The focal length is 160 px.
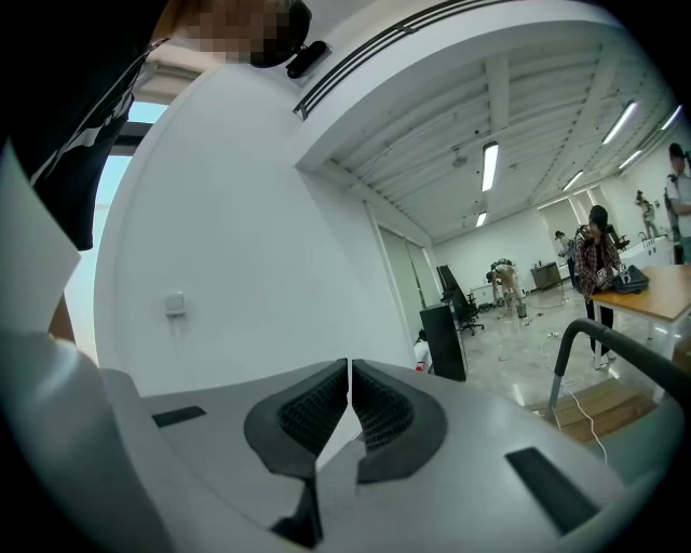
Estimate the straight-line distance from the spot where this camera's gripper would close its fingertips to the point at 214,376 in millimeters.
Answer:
754

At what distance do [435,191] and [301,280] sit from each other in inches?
110.68

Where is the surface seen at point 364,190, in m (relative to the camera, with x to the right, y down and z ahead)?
(0.194, -1.192, 2.007)

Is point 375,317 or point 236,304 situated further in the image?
point 375,317

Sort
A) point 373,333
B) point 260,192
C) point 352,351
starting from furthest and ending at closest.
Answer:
point 373,333, point 352,351, point 260,192

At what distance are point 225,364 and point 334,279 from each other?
86.6 centimetres

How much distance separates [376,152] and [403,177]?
667 millimetres

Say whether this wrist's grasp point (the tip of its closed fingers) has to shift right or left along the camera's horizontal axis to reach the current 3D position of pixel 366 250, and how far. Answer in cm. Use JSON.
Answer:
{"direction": "right", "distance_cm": 18.7}

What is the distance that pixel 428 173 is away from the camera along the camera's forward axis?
6.525 feet

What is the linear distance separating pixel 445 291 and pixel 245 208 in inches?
191.52

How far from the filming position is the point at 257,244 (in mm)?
825

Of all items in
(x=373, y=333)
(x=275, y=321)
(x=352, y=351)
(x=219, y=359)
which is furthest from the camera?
(x=373, y=333)

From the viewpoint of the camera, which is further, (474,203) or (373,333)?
(474,203)

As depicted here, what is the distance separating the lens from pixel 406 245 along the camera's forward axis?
3.58 metres

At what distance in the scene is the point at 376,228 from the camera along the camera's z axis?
2.04 m

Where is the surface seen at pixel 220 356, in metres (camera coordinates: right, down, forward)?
(-0.544, 0.325, 0.542)

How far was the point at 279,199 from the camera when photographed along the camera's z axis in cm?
102.0

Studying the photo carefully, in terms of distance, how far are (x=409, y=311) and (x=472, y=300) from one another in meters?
2.45

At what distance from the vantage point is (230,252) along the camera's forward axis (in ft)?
2.30

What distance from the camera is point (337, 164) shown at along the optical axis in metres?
1.61

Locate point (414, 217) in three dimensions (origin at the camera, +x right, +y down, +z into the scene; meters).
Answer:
(1.397, -1.357, 3.283)

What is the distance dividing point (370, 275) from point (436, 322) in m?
1.07

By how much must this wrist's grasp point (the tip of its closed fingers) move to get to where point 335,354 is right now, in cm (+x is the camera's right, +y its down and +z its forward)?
(-8.8, 43.4, 89.4)

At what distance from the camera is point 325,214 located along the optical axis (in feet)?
4.50

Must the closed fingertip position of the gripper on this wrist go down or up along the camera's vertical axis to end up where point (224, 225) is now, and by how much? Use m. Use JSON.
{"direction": "up", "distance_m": 0.338}

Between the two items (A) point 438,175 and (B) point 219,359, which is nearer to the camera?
(B) point 219,359

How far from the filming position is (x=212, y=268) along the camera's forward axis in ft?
2.02
